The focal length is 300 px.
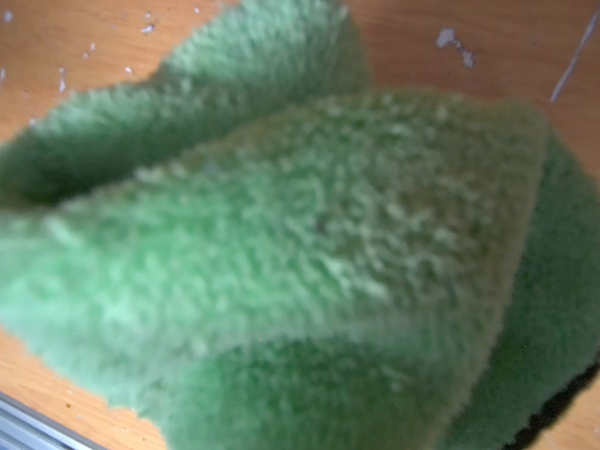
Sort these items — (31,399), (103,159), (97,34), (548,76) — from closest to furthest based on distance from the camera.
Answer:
(103,159) → (548,76) → (97,34) → (31,399)

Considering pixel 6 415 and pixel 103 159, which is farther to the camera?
pixel 6 415

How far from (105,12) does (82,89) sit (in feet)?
0.13

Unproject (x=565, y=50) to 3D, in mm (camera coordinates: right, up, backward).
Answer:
(91, 56, -116)

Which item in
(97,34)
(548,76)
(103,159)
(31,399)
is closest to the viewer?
(103,159)

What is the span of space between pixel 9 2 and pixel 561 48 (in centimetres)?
25.8

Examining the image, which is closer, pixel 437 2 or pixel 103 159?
pixel 103 159

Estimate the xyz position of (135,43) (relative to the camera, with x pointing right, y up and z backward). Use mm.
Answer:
(-82, 84, -144)

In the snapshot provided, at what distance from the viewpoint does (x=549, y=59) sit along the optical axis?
0.385 feet

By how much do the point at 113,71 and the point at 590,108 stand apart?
0.672ft

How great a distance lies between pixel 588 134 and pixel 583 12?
3.8cm

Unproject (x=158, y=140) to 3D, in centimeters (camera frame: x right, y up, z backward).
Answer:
(-2.6, 1.4, -5.3)

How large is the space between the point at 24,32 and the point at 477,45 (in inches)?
8.82

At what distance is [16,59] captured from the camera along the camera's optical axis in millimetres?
160

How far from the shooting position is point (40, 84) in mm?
161

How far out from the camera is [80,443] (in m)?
0.23

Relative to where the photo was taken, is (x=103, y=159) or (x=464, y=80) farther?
(x=464, y=80)

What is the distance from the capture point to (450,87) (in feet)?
0.41

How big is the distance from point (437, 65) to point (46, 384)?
1.109ft

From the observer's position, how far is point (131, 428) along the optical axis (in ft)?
0.72

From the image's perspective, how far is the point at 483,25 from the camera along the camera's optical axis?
0.12m

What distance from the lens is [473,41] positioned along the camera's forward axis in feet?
0.39

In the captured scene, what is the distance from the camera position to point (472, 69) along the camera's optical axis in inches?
4.82
